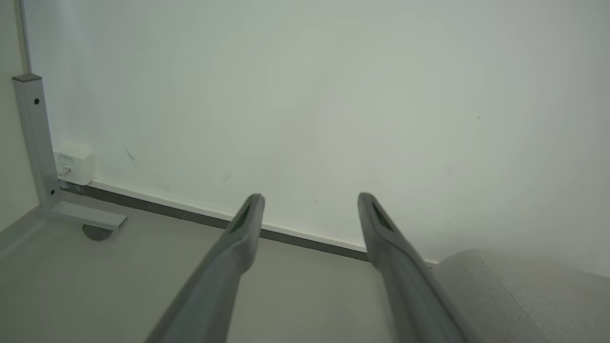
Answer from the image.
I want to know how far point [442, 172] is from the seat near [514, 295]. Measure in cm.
36.1cm.

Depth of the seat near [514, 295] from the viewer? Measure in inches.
17.6in.

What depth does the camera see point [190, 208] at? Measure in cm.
71.2cm.

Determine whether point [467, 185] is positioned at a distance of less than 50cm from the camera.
Nope.

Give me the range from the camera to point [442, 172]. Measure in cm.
69.8cm.

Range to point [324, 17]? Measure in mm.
492mm.

